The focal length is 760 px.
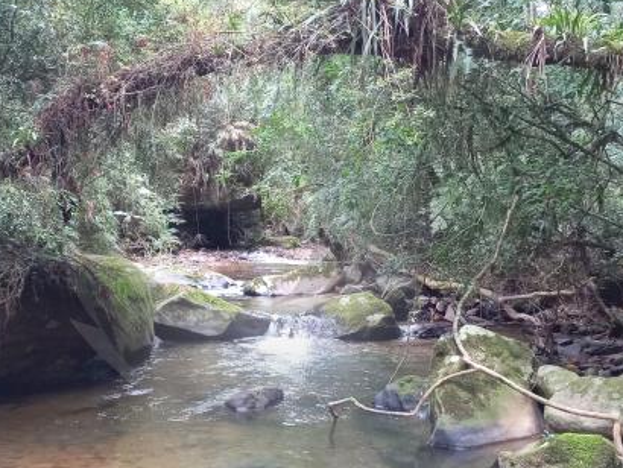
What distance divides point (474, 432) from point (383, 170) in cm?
451

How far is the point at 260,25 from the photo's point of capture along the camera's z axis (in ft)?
23.0

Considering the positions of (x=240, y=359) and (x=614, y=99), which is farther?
(x=240, y=359)

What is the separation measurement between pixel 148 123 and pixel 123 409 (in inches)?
116

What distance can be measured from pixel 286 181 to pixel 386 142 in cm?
572

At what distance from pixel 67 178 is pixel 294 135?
550cm

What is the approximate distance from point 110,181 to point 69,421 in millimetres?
3278

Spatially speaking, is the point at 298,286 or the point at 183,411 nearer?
the point at 183,411

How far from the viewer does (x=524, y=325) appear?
11.9 meters

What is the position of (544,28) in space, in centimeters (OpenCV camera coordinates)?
(184, -163, 646)

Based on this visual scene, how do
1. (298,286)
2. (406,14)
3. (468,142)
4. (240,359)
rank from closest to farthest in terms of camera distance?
(406,14) → (468,142) → (240,359) → (298,286)

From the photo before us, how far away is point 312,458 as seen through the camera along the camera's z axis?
6.23m

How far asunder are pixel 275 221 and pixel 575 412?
2055 centimetres

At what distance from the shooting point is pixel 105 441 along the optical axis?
6.49 metres

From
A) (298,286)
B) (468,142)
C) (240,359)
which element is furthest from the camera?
(298,286)

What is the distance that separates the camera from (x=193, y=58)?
728cm

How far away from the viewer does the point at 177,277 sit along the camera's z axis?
15990 mm

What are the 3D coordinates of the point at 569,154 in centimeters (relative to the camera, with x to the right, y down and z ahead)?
(247, -76, 778)

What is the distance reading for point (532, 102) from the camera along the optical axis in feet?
23.5

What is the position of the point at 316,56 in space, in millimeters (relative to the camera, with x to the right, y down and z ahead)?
(28, -1533, 6807)

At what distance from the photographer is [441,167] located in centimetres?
916

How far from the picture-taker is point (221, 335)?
11265 millimetres

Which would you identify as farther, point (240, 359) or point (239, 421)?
point (240, 359)
